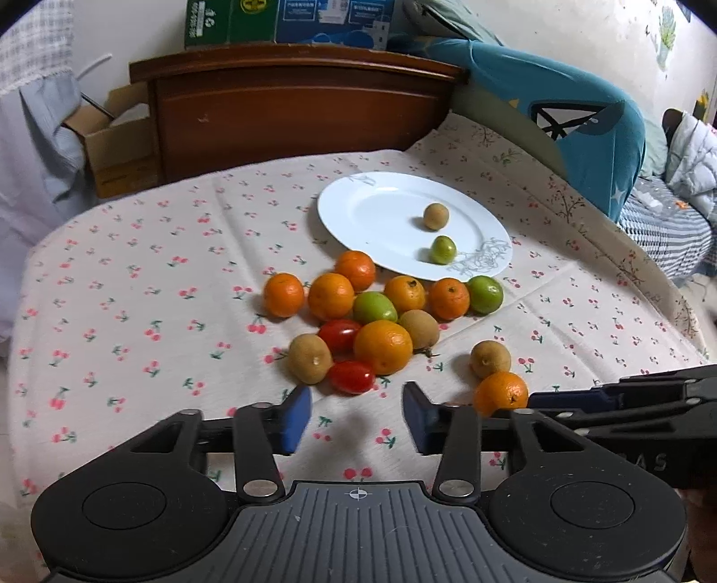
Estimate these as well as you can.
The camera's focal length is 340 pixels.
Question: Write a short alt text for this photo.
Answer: A black robotic gripper faces a cluster of colorful small fruits on a patterned tablecloth, with more behind them.

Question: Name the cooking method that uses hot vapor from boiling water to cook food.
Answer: Steaming

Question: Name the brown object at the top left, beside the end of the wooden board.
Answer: A cardboard box

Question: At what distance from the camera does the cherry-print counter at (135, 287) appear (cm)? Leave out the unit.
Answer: 22.6

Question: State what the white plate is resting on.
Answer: A cloth with a red cherry-like print

